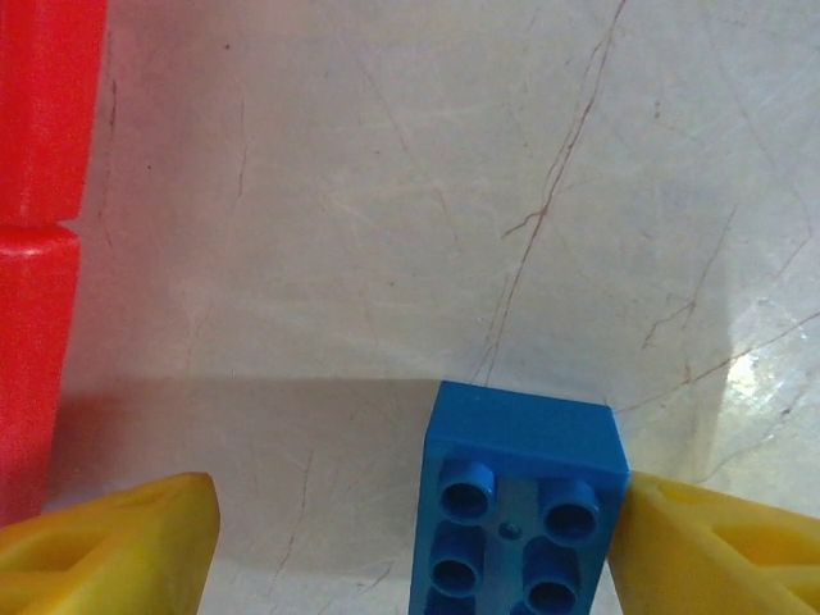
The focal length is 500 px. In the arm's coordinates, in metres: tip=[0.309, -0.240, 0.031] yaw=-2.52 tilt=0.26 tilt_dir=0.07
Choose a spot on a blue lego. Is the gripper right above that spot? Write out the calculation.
Blue lego: pixel (525, 473)
Spot straight below the gripper: (406, 499)
Error right in the image ≈ 0.020 m
Error up in the image ≈ 0.014 m
Image right, in the arm's axes = (cos(yaw), sin(yaw)) = (cos(-2.52), sin(-2.52)) = (-0.813, -0.582)
Image up, in the arm's axes = (-sin(yaw), cos(yaw)) = (0.582, -0.813)
Move = error right * image right + error up * image up = 0.020 * (-0.813, -0.582) + 0.014 * (0.582, -0.813) = (-0.008, -0.023) m
Target = tip + move = (0.309, -0.240) + (-0.008, -0.023) = (0.301, -0.263) m
Distance to move = sqrt((-0.008)^2 + (-0.023)^2) = 0.024 m
Lined up (within 0.02 m)? 0.024 >= 0.02, so no
